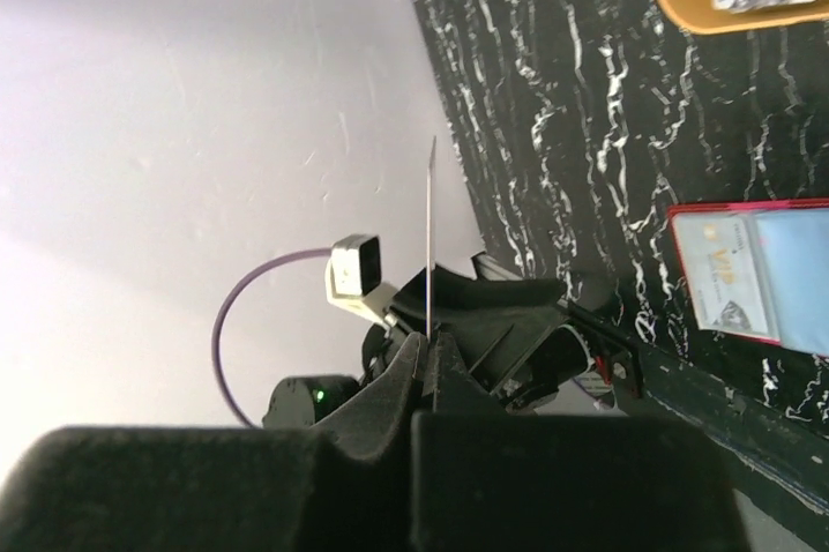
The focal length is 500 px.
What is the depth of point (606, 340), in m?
0.562
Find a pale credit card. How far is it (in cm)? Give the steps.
Location: (715, 236)
Edge pixels: (710, 213), (738, 333)
Size in the image = sqrt((738 - 710)^2 + (333 - 213)^2) = 123 px
Real size ≈ 9.2 cm
Distance from the camera = focal length * real size / size in the image = 500 * 9.2 / 123 = 37.4 cm
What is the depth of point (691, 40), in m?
0.314
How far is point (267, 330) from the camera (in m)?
0.771
